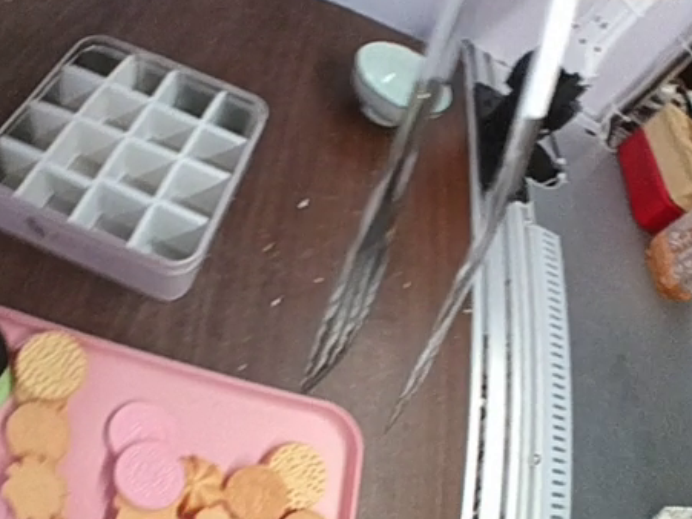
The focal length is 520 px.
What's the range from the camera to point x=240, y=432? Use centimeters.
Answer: Roughly 33.9 cm from the viewpoint.
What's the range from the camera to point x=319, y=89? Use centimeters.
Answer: Roughly 55.1 cm from the viewpoint.
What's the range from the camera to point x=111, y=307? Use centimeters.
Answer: Roughly 34.7 cm from the viewpoint.
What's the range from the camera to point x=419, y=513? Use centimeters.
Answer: Roughly 36.6 cm from the viewpoint.
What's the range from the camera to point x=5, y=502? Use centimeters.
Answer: Roughly 25.0 cm from the viewpoint.
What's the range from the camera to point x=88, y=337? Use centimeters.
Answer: Roughly 31.7 cm from the viewpoint.
